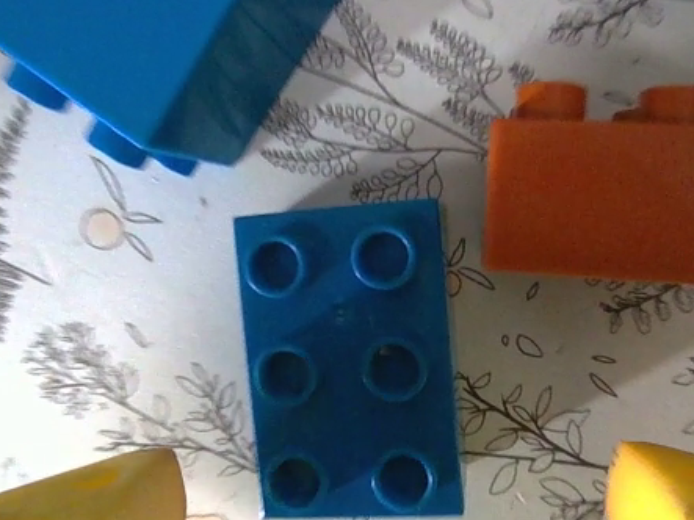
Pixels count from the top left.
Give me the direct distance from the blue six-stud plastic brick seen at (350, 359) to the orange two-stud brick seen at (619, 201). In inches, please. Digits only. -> 1.7
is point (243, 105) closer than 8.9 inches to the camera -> yep
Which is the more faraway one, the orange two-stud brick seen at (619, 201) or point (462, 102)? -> point (462, 102)
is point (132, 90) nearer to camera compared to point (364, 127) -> yep
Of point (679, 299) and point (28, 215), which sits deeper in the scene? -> point (28, 215)
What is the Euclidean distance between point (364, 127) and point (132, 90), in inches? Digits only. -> 1.6
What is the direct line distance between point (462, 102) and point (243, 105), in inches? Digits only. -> 1.5
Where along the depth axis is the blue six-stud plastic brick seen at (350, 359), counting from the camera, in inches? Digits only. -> 3.6
